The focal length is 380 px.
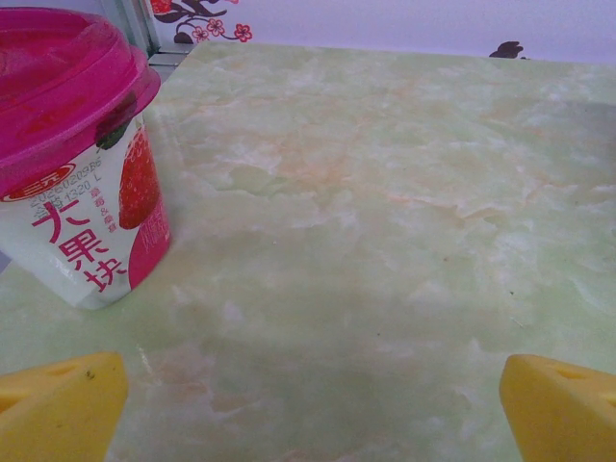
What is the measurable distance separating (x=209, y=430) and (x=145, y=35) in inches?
17.04

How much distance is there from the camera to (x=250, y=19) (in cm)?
41.1

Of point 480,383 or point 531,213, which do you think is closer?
point 480,383

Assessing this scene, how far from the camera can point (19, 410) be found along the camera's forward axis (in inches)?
2.50

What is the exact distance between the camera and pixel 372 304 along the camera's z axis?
188 millimetres

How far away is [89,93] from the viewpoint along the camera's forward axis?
0.399 ft

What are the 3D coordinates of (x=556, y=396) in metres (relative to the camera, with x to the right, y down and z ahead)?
(0.049, 0.032, 0.074)

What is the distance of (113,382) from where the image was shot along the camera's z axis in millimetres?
89

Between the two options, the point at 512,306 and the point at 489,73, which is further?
the point at 489,73

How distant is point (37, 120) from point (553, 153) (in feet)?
0.983

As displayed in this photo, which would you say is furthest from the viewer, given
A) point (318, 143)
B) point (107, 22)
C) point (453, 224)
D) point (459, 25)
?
point (459, 25)

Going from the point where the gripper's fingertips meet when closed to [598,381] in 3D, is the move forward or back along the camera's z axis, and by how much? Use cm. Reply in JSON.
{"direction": "back", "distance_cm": 2.2}

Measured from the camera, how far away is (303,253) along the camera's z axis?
210mm

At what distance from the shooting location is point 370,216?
22.8 centimetres

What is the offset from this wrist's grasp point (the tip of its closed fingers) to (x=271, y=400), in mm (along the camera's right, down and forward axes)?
(-16, 42, 63)

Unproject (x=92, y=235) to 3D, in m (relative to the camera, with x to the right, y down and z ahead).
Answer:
(-0.088, 0.002, 0.153)

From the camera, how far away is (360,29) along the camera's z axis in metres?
0.401

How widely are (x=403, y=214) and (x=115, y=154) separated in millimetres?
158

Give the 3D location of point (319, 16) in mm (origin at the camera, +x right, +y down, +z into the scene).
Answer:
(12, -227, 399)

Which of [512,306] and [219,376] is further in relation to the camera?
[512,306]

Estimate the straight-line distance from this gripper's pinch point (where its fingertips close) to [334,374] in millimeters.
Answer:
78

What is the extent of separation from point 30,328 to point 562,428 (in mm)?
213

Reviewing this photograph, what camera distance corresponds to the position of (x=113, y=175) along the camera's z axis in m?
0.146

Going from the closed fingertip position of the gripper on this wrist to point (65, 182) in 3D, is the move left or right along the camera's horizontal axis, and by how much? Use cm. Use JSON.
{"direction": "left", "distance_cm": 8.4}

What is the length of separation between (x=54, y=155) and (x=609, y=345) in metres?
0.237

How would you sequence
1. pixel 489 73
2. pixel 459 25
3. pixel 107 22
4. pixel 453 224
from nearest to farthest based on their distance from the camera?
pixel 107 22 → pixel 453 224 → pixel 489 73 → pixel 459 25

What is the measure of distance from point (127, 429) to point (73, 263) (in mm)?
71
